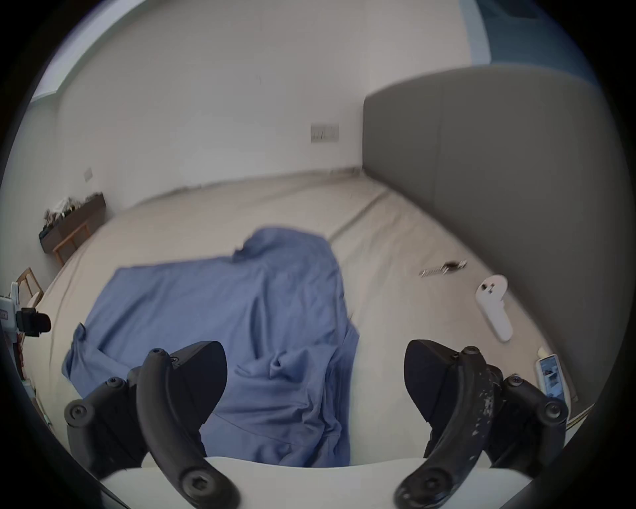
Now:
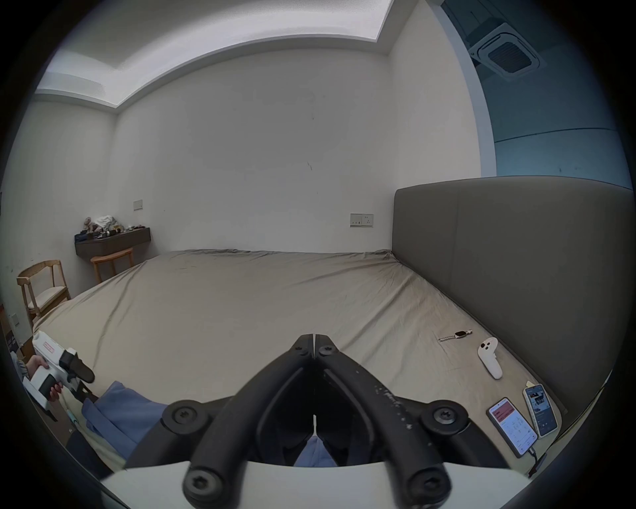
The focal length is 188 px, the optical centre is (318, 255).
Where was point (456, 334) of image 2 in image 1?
[445, 266]
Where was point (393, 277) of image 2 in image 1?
[360, 193]
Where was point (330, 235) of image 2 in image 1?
[287, 152]
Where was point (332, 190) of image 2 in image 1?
[286, 102]
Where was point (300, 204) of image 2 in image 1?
[250, 122]
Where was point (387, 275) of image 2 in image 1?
[353, 191]
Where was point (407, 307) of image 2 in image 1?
[376, 226]
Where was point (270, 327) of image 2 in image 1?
[191, 266]
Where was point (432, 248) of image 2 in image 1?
[409, 156]
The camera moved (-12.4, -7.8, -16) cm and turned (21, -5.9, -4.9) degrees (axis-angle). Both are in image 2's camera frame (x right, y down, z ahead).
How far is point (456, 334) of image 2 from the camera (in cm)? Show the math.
Match in image 1: (445, 266)
Lens distortion: too large to triangulate
Depth by eye ≈ 45.1 cm
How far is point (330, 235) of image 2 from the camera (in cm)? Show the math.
Match in image 1: (287, 152)
Lens distortion: too large to triangulate
Depth by eye ≈ 141.2 cm
